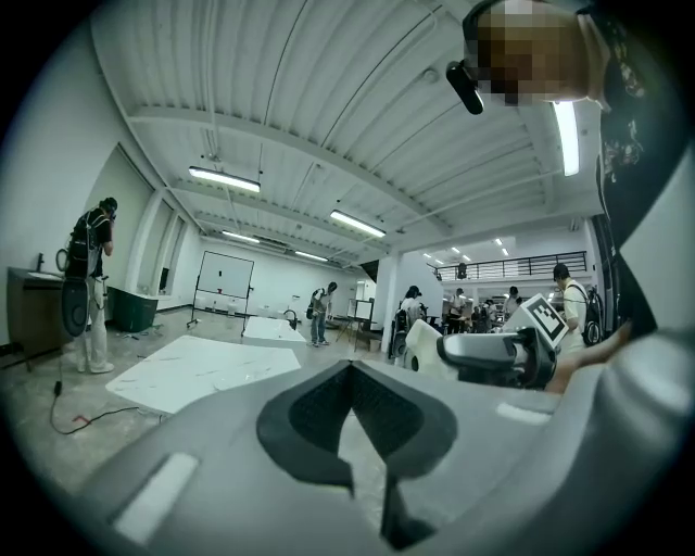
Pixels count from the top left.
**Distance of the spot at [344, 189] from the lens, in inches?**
about 100.5 in

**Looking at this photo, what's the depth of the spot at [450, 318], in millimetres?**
about 4472 mm

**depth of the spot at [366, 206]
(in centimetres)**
about 296.7 cm

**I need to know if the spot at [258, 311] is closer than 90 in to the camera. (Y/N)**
N

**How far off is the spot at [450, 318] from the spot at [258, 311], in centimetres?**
about 590.9 cm

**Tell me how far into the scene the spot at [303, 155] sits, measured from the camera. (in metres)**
about 1.678 m

